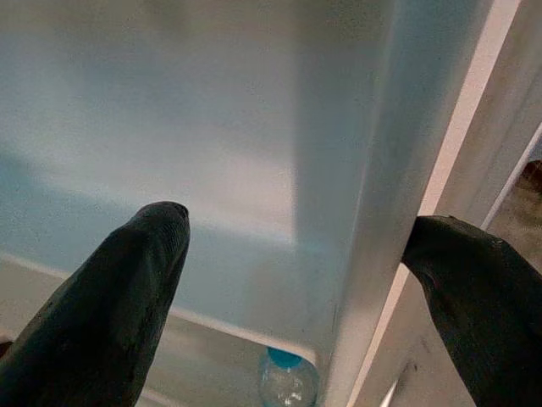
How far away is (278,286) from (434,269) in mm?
117

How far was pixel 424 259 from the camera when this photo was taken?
8.4 centimetres

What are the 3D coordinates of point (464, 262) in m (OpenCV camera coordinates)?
(0.042, 0.014, 0.074)

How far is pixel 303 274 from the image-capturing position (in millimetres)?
191

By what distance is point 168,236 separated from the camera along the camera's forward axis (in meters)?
0.087

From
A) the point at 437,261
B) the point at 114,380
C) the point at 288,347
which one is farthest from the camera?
the point at 288,347

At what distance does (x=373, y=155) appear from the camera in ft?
0.253

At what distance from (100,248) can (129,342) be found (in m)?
0.021

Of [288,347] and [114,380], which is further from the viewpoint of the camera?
[288,347]

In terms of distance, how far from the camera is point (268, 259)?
20.2 cm

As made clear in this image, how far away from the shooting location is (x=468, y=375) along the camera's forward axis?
0.069 metres

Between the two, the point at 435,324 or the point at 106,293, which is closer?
the point at 106,293

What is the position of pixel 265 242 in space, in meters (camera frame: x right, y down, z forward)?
(-0.003, 0.026, 0.209)

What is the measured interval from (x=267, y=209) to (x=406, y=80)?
0.136m

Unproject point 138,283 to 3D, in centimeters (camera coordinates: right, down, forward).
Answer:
(-2.5, 1.6, 6.5)

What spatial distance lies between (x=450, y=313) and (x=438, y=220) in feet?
0.080

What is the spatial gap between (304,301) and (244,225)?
58 mm

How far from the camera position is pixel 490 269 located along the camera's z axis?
7.0cm

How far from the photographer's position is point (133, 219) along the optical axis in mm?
87

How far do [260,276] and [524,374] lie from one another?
0.466 ft

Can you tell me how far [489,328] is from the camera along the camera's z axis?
0.215 feet

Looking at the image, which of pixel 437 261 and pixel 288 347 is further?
pixel 288 347

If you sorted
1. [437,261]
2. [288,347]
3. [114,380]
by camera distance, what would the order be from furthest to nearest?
[288,347] > [437,261] > [114,380]
